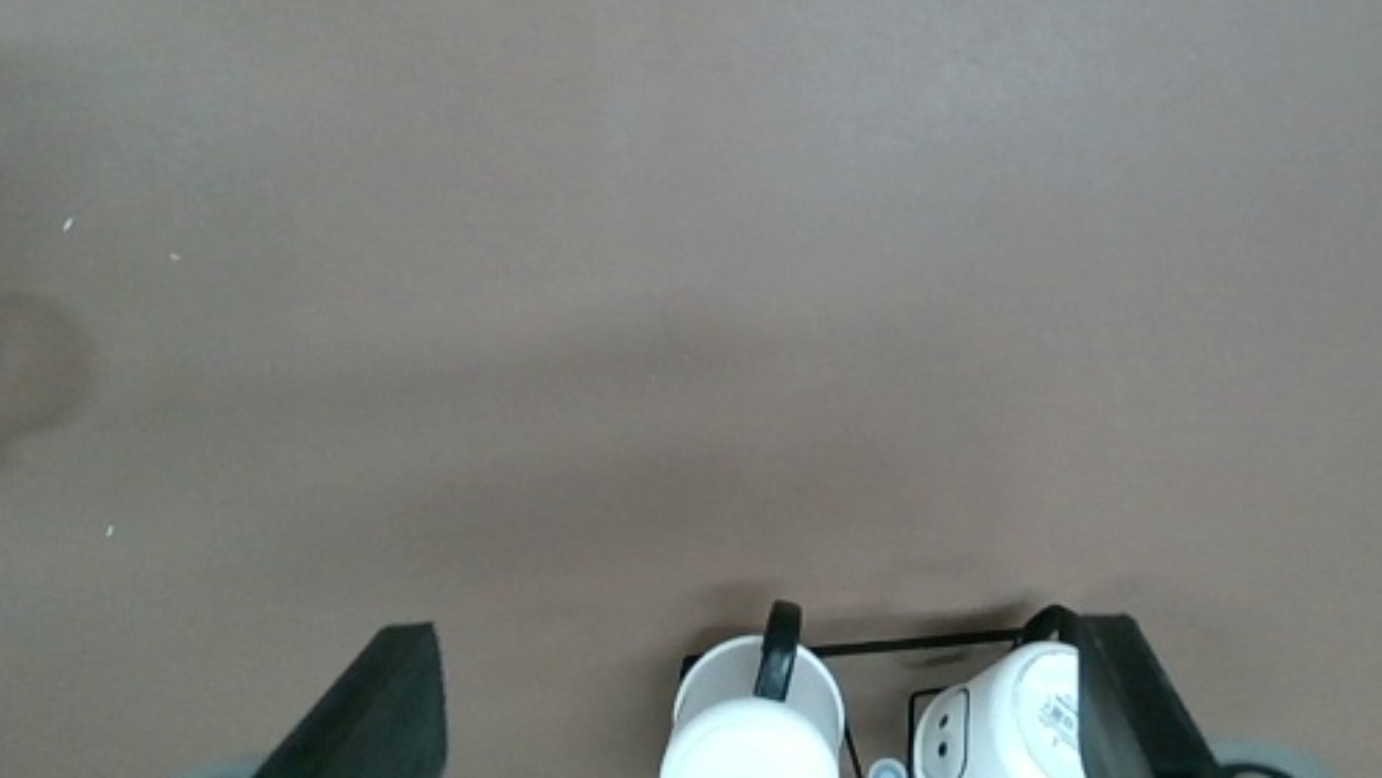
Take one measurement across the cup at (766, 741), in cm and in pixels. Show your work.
Actual size: about 7.8 cm
Endpoints: (673, 735), (837, 747)
Apparent size = sqrt((837 - 673)^2 + (747 - 735)^2) = 164 px
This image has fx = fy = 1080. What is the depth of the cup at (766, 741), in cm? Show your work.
Depth = focal length * actual size / apparent size = 1080 * 7.8 / 164 = 51.4 cm
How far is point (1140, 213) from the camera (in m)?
0.650
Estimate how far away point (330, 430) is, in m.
0.646
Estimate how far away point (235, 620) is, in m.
0.652
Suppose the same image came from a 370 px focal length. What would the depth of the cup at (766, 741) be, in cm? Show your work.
Depth = focal length * actual size / apparent size = 370 * 7.8 / 164 = 17.6 cm
